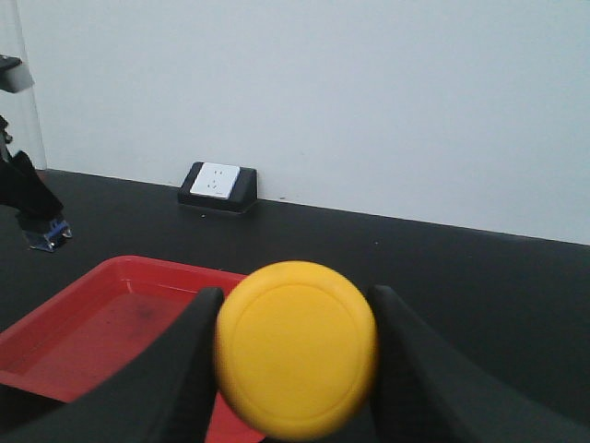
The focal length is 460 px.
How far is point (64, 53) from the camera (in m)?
1.030
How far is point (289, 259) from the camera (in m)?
0.764
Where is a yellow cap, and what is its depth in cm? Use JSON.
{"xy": [296, 337], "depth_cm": 10.4}
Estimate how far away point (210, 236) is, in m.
0.835
